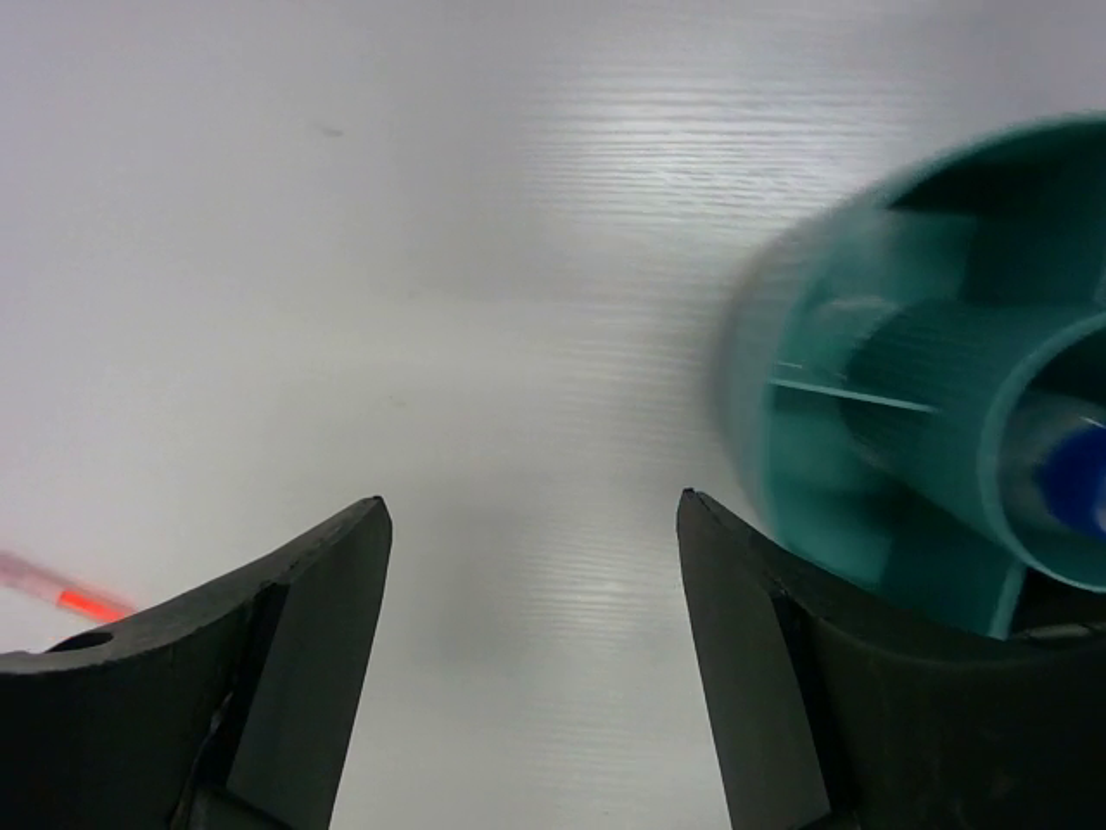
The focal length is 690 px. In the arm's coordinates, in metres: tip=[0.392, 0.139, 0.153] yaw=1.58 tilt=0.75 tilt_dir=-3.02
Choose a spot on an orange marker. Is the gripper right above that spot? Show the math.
Orange marker: pixel (21, 574)
Spot straight below the gripper: (577, 429)
Gap right in the picture ~ -0.256 m
Gap up in the picture ~ -0.067 m
Picture right, in the arm's axes = (cos(yaw), sin(yaw)) = (cos(1.58), sin(1.58)) = (-0.009, 1.000)
Picture up, in the arm's axes = (-sin(yaw), cos(yaw)) = (-1.000, -0.009)
Move = gap right * picture right + gap up * picture up = -0.256 * (-0.009, 1.000) + (-0.067) * (-1.000, -0.009) = (0.069, -0.255) m
Target = tip + move = (0.392, 0.139) + (0.069, -0.255) = (0.461, -0.116) m
Distance to move = sqrt(0.069**2 + (-0.255)**2) = 0.264 m
Lined up (within 0.02 m)? 0.264 >= 0.02, so no
